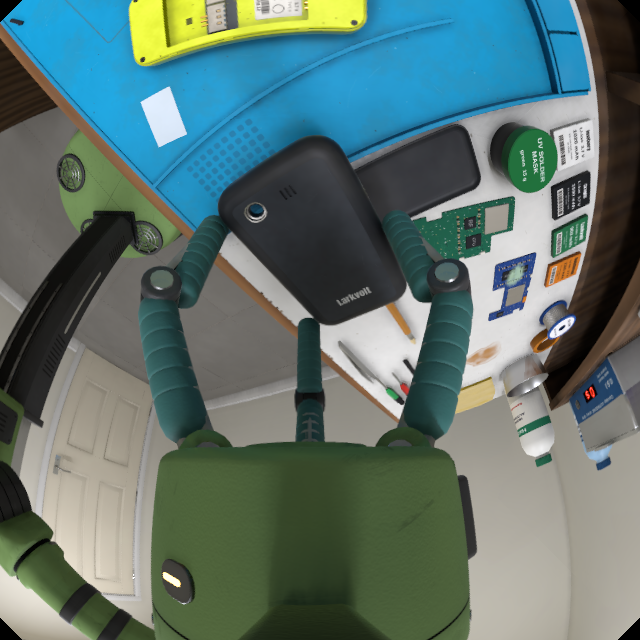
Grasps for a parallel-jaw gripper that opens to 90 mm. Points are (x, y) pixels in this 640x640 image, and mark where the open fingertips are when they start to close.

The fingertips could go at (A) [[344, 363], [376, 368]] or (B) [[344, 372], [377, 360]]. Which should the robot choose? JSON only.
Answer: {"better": "B", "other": "slips"}

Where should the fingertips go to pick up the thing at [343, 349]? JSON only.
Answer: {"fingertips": [[349, 370], [372, 362]]}

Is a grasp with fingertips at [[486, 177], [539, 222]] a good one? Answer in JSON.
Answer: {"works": false, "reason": "slips"}

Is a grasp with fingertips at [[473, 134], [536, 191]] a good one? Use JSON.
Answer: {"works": true}

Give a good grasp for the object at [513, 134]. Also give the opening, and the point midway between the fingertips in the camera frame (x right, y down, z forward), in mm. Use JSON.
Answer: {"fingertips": [[500, 192], [534, 110]], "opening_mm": 65, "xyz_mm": [126, -107, 109]}

